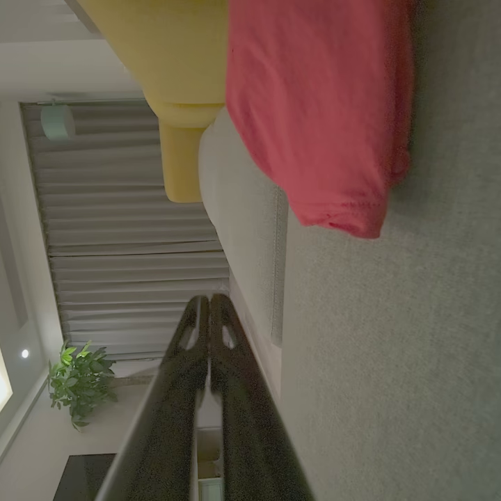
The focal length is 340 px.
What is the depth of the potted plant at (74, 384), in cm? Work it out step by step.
Actual size ≈ 66.5 cm
Opposite edges: (51, 403), (106, 359)
Apparent size = √((106 - 51)² + (403 - 359)²) = 70 px
Distance = focal length · actual size / apparent size = 340 · 66.5 / 70 = 323.0 cm
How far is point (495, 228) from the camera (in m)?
0.121
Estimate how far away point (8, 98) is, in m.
2.974
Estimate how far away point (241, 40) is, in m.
0.216
